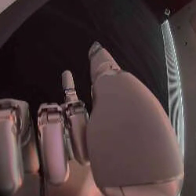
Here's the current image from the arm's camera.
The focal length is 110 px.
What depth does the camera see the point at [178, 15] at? Depth: 71.2 in.
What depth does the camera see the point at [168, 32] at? Depth: 75.9 in.
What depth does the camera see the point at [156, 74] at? Depth: 51.8 in.
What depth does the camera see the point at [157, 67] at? Depth: 55.8 in.
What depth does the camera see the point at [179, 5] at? Depth: 67.7 in.
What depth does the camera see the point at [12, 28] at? Depth: 8.7 in.
